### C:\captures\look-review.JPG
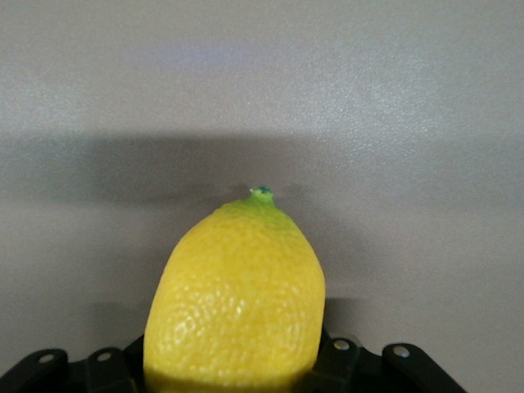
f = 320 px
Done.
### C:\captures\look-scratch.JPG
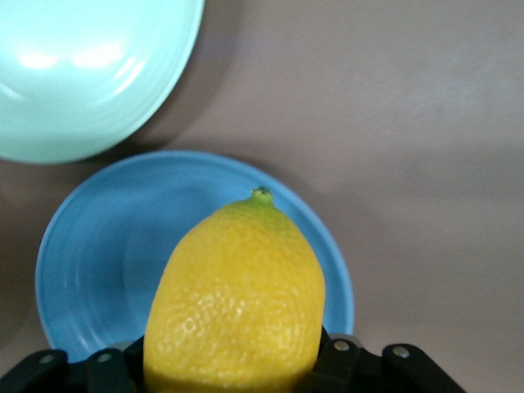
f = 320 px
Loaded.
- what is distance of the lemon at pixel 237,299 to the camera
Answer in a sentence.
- The lemon at pixel 237,299 lies at roughly 9.5 cm from the camera.
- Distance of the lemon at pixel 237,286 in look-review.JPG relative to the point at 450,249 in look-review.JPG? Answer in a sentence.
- The 3D distance between the point at 450,249 in look-review.JPG and the lemon at pixel 237,286 in look-review.JPG comes to 10.4 cm.
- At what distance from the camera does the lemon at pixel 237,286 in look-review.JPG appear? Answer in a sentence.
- Looking through the camera, the lemon at pixel 237,286 in look-review.JPG is about 9.3 cm away.
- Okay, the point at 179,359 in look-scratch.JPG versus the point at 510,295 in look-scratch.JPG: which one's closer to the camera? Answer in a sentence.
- Looking at the point at 179,359 in look-scratch.JPG and the point at 510,295 in look-scratch.JPG, the camera sits closer to the point at 179,359 in look-scratch.JPG.
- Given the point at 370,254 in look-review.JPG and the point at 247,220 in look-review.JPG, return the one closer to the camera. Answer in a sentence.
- Of the two, the point at 370,254 in look-review.JPG and the point at 247,220 in look-review.JPG, the one nearest the camera is the point at 247,220 in look-review.JPG.
